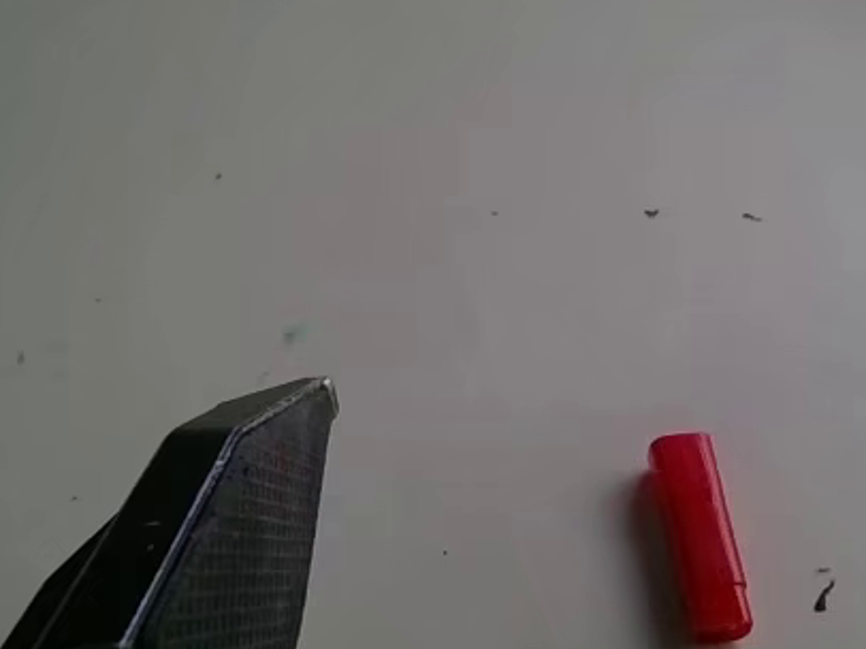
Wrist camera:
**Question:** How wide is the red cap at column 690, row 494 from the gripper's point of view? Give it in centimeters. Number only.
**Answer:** 1.0

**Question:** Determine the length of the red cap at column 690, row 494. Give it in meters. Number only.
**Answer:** 0.034

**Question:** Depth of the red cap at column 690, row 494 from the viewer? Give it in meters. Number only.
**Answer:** 0.137

